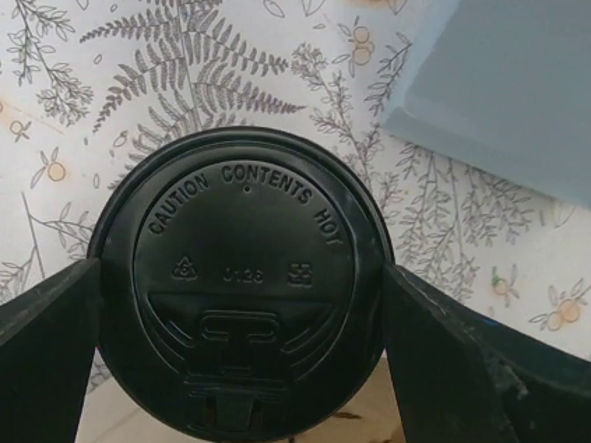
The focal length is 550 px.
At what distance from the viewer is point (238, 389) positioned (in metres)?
0.148

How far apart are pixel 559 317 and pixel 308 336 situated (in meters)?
0.210

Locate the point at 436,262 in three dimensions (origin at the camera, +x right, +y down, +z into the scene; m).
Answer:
(0.072, 0.021, 0.290)

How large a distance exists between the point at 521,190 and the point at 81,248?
226 mm

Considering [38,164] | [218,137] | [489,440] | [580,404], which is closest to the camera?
[580,404]

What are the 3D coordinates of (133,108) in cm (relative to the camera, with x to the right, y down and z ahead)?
(-7.7, -5.4, 25.5)

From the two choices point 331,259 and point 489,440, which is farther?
point 331,259

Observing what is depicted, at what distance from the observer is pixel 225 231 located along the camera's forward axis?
0.465 feet

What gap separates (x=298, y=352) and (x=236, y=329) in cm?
1.8

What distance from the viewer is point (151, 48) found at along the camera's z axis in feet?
0.840

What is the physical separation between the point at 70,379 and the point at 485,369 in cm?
8.6

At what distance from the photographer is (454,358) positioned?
0.098m

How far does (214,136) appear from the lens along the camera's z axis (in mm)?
141

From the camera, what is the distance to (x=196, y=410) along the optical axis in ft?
0.488

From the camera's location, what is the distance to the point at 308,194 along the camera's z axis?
0.466 feet

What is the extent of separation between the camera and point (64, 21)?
9.73 inches

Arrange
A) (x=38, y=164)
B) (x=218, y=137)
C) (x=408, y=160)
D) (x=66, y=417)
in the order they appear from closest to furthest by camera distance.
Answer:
(x=66, y=417) → (x=218, y=137) → (x=38, y=164) → (x=408, y=160)

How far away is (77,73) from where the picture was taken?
0.818ft

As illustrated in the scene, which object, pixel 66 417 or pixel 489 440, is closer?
pixel 489 440

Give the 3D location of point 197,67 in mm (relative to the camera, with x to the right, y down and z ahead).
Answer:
(-47, -74, 261)

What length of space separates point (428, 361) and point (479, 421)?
0.94 inches

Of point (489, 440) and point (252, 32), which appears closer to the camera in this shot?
point (489, 440)

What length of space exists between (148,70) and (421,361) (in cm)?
19.8
